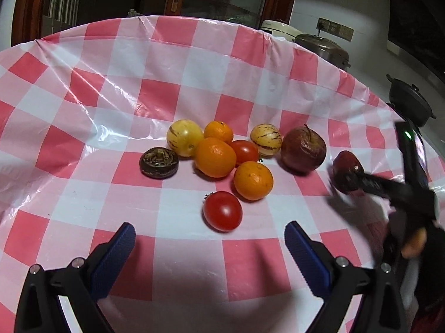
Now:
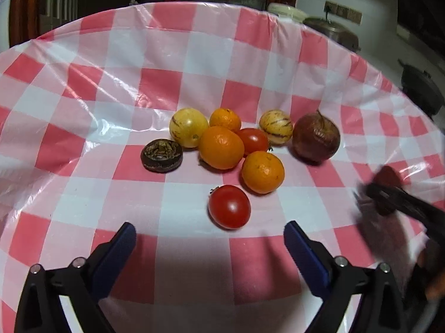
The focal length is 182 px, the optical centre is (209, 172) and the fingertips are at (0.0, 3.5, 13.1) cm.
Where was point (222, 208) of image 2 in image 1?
[216, 212]
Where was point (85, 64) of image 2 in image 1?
[87, 70]
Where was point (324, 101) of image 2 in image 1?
[312, 115]
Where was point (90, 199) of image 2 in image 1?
[89, 201]
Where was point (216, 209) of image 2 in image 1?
[211, 212]
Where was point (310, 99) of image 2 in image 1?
[299, 113]
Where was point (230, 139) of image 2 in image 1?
[224, 149]
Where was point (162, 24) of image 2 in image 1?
[164, 37]
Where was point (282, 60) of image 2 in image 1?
[274, 77]
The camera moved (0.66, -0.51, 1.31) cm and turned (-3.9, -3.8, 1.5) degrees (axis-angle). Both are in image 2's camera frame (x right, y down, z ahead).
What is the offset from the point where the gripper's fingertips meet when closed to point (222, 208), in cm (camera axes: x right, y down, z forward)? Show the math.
Same point in image 1: (216, 212)
Lens distortion: small
With the camera's turn undone = (216, 212) rotated by (3.9, 3.8, -1.5) degrees = (229, 199)
Parallax in y = 199 - 208 = -9 px, too small to triangulate
Depth by eye ≈ 13.3 cm
Right of the camera = (x - centre x) × depth / focal length = (222 - 209) × 13.3 / 182 = 1.0 cm
Down from the camera = (y - centre y) × depth / focal length = (208 - 172) × 13.3 / 182 = 2.6 cm
Offset = (right, down, depth) - fingertips = (1.0, 2.6, 13.3) - (0.0, 3.5, 13.1) = (1.0, -0.9, 0.2) cm
Is that point where the fingertips would close? yes
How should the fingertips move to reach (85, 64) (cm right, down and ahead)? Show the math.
Same point in image 1: (87, 70)
Lens distortion: too large to triangulate
Depth by eye ≈ 17.5 cm
Right of the camera ≈ -17.4 cm
Down from the camera ≈ -15.2 cm
Offset = (right, down, depth) - fingertips = (-17.4, -15.2, 17.5) - (0.0, 3.5, 13.1) = (-17.4, -18.7, 4.4) cm
Is that point where the fingertips would close? no
